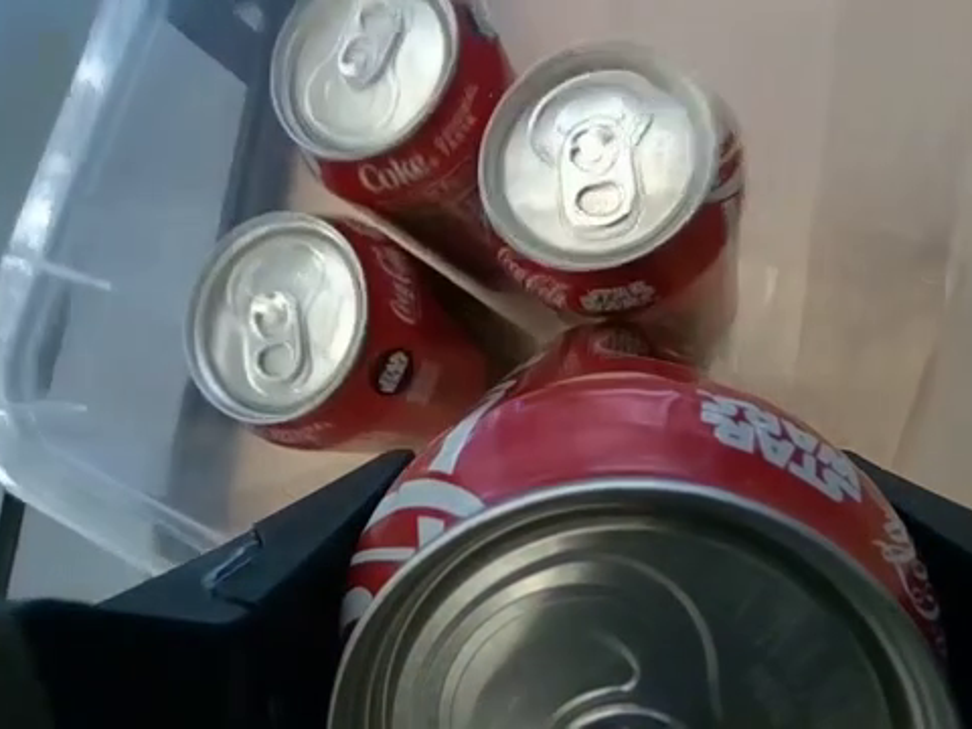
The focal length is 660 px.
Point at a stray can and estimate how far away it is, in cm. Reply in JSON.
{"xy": [634, 565], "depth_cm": 6.7}
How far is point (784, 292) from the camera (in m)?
0.25
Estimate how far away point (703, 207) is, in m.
0.14
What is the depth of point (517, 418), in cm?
7.9
